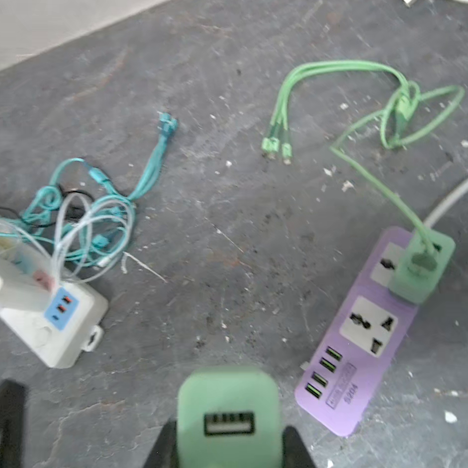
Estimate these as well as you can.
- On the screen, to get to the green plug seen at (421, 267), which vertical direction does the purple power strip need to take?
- up
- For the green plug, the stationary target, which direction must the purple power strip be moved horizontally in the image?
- right
